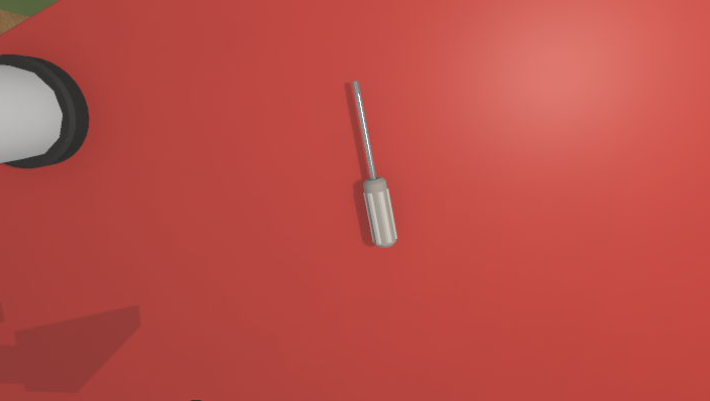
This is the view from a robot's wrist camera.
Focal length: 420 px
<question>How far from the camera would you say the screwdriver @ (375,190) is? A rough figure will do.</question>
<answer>35 centimeters.</answer>
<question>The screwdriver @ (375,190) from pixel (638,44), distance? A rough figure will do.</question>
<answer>25 centimeters.</answer>
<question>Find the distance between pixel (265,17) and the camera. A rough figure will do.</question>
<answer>34 centimeters.</answer>
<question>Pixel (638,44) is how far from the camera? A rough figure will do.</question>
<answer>34 centimeters.</answer>
